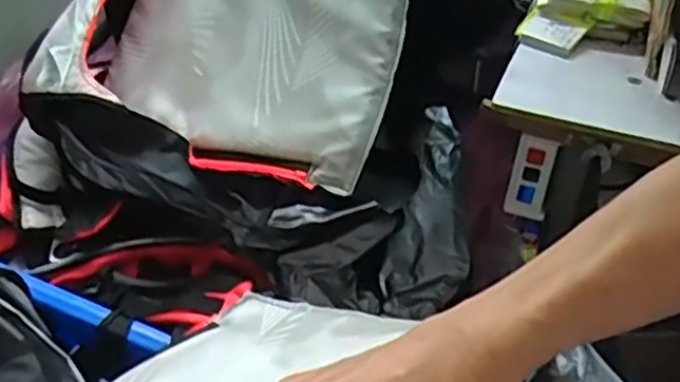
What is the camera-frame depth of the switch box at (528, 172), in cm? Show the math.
Opposite edges: (540, 137), (521, 217)
Real size parallel to the image plane ≈ 9.6 cm
Size in the image = √((540 − 521)² + (217 − 137)²) = 82 px
Focal length ≈ 720 px
Distance from the camera = focal length × real size / size in the image = 720 × 9.6 / 82 = 84.3 cm
